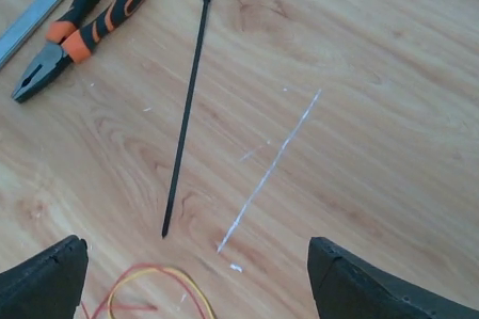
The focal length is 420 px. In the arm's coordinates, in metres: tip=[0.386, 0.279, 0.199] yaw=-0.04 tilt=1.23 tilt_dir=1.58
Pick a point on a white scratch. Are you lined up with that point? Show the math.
White scratch: pixel (316, 97)
Going straight down, the gripper lands at: (223, 300)
Gap right in the image: about 0.085 m
Gap up in the image: about 0.171 m
Image right, in the arm's axes = (cos(yaw), sin(yaw)) = (cos(-0.04), sin(-0.04)) = (0.999, -0.040)
Image up, in the arm's axes = (-sin(yaw), cos(yaw)) = (0.040, 0.999)
Move = gap right * image right + gap up * image up = 0.085 * (0.999, -0.040) + 0.171 * (0.040, 0.999) = (0.092, 0.167) m
Goal = tip + move = (0.386, 0.279) + (0.092, 0.167) = (0.478, 0.446) m
Length of the move = sqrt(0.092^2 + 0.167^2) = 0.191 m
Lined up (within 0.02 m)? 0.191 >= 0.02, so no
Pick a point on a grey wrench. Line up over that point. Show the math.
Grey wrench: pixel (29, 26)
Going straight down, the gripper lands at: (223, 300)
Gap right in the image: about -0.195 m
Gap up in the image: about 0.276 m
Image right, in the arm's axes = (cos(yaw), sin(yaw)) = (cos(-0.04), sin(-0.04)) = (0.999, -0.040)
Image up, in the arm's axes = (-sin(yaw), cos(yaw)) = (0.040, 0.999)
Move = gap right * image right + gap up * image up = -0.195 * (0.999, -0.040) + 0.276 * (0.040, 0.999) = (-0.184, 0.284) m
Goal = tip + move = (0.386, 0.279) + (-0.184, 0.284) = (0.202, 0.563) m
Length of the move = sqrt((-0.184)^2 + 0.284^2) = 0.338 m
Already lined up (within 0.02 m)? 0.338 >= 0.02, so no
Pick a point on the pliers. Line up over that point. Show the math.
Pliers: pixel (69, 44)
Going straight down, the gripper lands at: (223, 300)
Gap right in the image: about -0.141 m
Gap up in the image: about 0.238 m
Image right, in the arm's axes = (cos(yaw), sin(yaw)) = (cos(-0.04), sin(-0.04)) = (0.999, -0.040)
Image up, in the arm's axes = (-sin(yaw), cos(yaw)) = (0.040, 0.999)
Move = gap right * image right + gap up * image up = -0.141 * (0.999, -0.040) + 0.238 * (0.040, 0.999) = (-0.131, 0.243) m
Goal = tip + move = (0.386, 0.279) + (-0.131, 0.243) = (0.255, 0.522) m
Length of the move = sqrt((-0.131)^2 + 0.243^2) = 0.276 m
Already lined up (within 0.02 m)? 0.276 >= 0.02, so no
